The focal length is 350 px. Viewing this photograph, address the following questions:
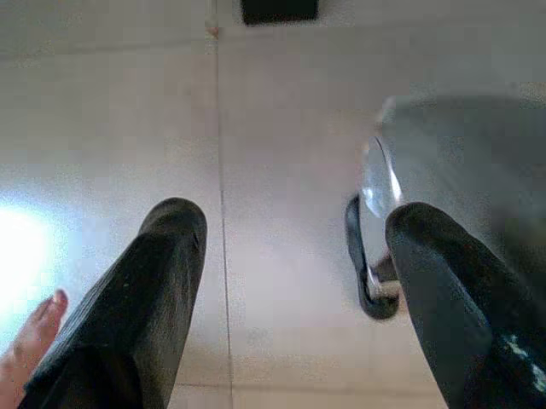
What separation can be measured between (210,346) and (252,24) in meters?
0.53

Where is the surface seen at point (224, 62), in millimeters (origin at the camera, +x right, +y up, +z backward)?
(-83, 223, -551)

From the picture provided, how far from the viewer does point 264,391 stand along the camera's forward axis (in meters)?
0.57

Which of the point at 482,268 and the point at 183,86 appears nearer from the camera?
the point at 482,268

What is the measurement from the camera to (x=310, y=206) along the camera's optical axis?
55.1cm

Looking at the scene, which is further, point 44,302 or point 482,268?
point 44,302

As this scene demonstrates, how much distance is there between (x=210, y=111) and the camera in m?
0.56

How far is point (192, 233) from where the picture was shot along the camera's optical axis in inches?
3.39

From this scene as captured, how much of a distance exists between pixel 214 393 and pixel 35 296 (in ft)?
1.19

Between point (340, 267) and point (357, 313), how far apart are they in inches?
3.06

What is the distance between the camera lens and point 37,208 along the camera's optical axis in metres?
0.61

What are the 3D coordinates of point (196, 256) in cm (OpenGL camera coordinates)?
(-2.1, -1.4, -9.2)

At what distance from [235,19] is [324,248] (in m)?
0.39

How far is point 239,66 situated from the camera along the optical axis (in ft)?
1.80

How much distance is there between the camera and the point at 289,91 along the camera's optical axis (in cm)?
54.1

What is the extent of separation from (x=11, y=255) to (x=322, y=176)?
57.0 centimetres

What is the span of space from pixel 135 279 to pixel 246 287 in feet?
1.72

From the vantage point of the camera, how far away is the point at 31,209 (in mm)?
608

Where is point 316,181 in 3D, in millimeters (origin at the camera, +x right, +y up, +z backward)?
(63, 34, -547)

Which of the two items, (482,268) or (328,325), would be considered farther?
(328,325)

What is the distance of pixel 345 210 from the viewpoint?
54.4cm
